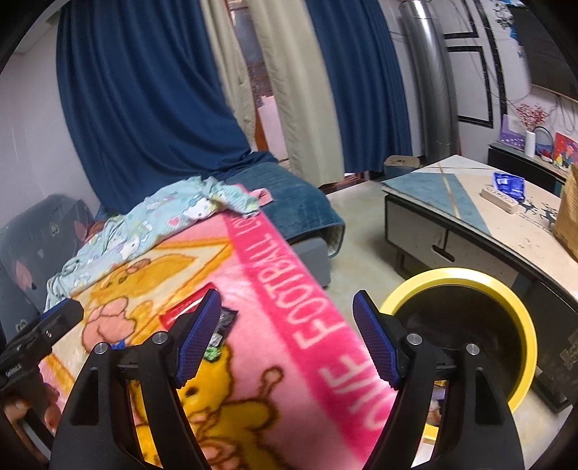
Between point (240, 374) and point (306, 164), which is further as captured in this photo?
point (306, 164)

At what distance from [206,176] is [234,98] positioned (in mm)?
554

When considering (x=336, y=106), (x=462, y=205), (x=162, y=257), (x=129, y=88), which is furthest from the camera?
(x=336, y=106)

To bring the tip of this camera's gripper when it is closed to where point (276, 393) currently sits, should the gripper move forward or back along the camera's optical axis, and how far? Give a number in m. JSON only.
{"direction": "forward", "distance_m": 0.043}

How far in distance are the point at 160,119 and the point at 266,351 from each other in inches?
57.60

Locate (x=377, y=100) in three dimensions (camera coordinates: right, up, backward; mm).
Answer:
(730, 1109, -1438)

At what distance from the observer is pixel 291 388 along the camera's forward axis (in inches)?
6.84

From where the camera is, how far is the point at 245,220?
0.486m

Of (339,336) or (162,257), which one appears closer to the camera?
(339,336)

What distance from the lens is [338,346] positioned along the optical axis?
0.201 metres

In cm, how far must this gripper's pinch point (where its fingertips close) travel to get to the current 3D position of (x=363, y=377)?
12.1

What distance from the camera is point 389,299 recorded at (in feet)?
0.933

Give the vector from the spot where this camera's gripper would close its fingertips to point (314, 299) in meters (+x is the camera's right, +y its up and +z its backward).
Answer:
(0.033, -0.039, -0.133)

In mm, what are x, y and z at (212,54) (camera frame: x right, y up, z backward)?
(-475, 1165, -996)

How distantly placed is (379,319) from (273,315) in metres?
0.189

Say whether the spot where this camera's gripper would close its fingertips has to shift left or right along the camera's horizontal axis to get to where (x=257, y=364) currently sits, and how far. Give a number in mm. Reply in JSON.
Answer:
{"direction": "left", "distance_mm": 32}

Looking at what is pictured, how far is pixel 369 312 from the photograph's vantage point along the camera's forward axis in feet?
0.303

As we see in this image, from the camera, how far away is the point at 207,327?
9.3 cm

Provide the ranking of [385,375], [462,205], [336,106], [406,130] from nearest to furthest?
[385,375] < [462,205] < [336,106] < [406,130]

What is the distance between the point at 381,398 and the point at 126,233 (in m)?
0.692

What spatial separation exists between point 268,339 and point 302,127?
5.010 ft

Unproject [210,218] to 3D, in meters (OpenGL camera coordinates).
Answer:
(-0.196, 0.049, -0.546)

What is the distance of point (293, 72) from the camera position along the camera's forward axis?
1225 mm

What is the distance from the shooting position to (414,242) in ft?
2.484

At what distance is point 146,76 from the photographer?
2.947 feet

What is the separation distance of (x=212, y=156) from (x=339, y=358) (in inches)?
52.63

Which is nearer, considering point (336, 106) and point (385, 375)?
point (385, 375)
